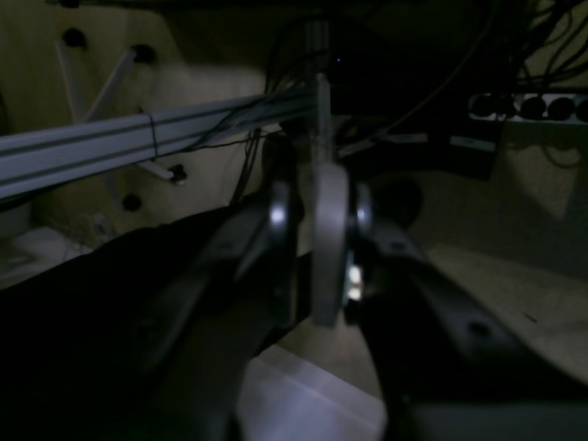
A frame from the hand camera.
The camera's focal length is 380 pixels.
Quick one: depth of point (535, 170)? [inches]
approximately 29.8in
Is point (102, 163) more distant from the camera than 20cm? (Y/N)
Y
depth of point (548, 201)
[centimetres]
approximately 76.0cm
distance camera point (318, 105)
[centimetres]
approximately 95.6cm
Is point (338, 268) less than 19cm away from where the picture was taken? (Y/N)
Y
